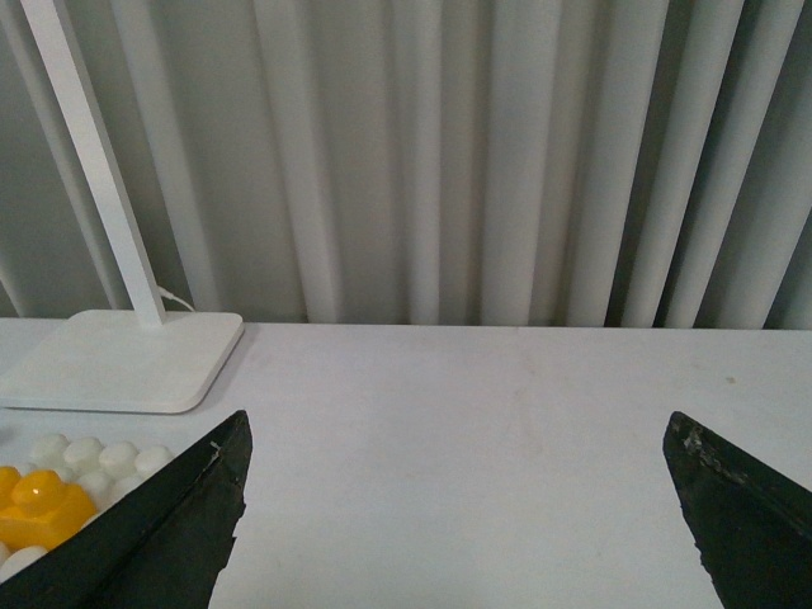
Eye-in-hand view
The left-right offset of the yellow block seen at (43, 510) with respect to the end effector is 24.1 centimetres to the left.
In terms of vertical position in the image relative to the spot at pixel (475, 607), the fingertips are further up.
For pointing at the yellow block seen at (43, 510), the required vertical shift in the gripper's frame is down.
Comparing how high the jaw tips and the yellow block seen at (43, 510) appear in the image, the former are higher.
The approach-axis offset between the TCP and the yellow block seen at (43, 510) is 13.7 centimetres.
